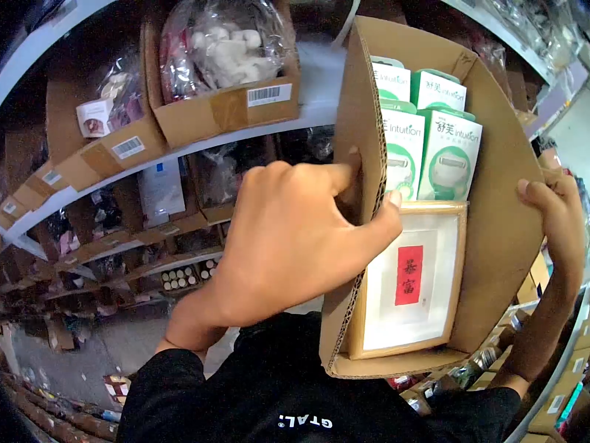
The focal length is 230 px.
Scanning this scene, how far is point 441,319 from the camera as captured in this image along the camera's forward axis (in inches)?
9.65

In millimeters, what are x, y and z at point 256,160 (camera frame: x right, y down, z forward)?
(-91, -141, 513)

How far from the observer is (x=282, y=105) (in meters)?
0.30

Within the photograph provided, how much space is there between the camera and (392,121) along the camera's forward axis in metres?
0.21

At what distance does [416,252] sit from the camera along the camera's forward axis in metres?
0.24

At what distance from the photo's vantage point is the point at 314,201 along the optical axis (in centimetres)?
11.5

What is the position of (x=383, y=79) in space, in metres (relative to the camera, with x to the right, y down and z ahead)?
(0.112, -0.186, 0.238)

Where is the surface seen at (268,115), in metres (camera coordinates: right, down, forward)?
(-0.042, -0.157, 0.312)

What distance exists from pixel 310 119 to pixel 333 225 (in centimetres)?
28.2

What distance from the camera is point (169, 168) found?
0.54 meters

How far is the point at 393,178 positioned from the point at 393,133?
0.170 feet

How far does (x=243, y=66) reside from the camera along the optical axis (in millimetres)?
249

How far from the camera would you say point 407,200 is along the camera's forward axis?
0.24 m

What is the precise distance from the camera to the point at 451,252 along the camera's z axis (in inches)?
9.37
